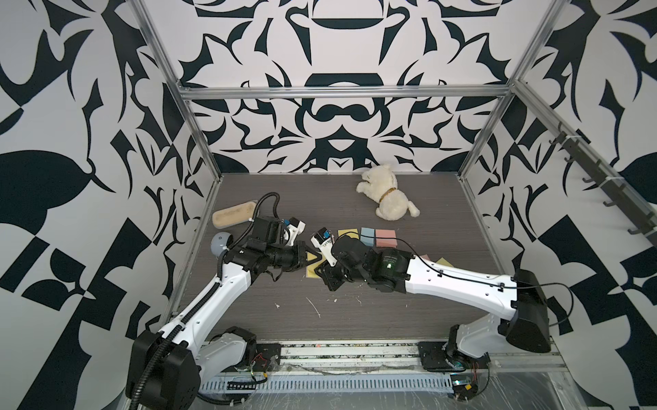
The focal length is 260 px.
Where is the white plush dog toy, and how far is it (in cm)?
(379, 183), 105.4 cm
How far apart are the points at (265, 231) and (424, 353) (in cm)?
58.4
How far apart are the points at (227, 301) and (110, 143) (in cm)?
52.0
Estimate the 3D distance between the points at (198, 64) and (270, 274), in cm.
74.4
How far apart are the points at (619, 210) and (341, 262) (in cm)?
62.7
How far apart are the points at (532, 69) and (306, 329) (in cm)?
111.6
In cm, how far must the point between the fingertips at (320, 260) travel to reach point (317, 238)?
13.7
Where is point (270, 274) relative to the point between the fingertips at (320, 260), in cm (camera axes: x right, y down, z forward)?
-12.0, 1.0, -11.6
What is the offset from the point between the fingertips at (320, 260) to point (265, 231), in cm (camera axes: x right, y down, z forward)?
-12.9, -10.1, -13.9
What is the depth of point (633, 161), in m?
0.576
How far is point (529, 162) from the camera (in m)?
0.866
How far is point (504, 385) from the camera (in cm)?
71.0
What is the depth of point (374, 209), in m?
1.073
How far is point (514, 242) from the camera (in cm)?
93.8
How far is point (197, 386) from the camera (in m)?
0.434
